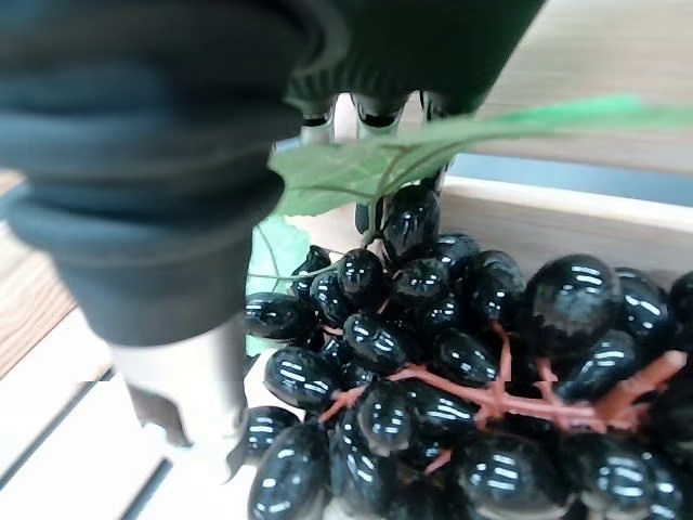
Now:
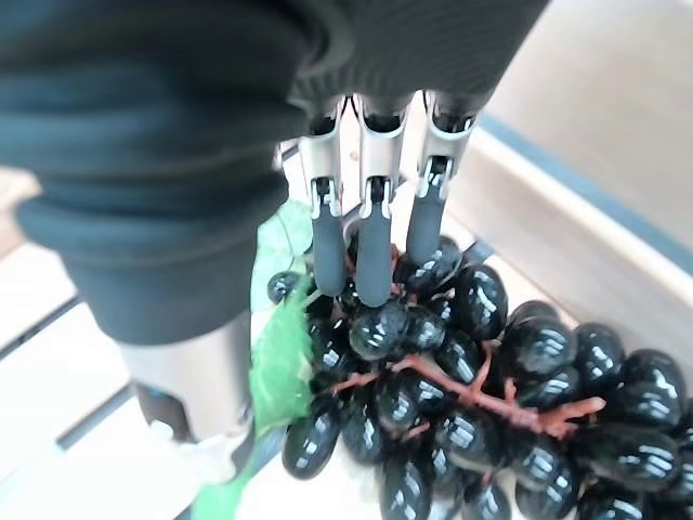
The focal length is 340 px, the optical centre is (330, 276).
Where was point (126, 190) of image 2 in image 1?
on the gripper
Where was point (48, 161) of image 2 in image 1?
on the gripper
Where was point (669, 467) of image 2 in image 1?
out of view
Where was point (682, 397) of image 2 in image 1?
out of view
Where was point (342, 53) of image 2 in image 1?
on the gripper
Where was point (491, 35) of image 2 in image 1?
on the gripper
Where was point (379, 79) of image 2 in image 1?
on the gripper
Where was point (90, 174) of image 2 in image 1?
on the gripper
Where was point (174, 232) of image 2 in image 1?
on the gripper
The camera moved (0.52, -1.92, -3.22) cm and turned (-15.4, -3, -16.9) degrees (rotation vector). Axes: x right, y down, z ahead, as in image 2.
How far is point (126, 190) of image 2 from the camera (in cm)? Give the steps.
In image 1: it moves with the camera, so can't triangulate
Depth: about 4.8 cm
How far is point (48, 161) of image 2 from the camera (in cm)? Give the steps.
In image 1: it moves with the camera, so can't triangulate
Depth: about 4.4 cm
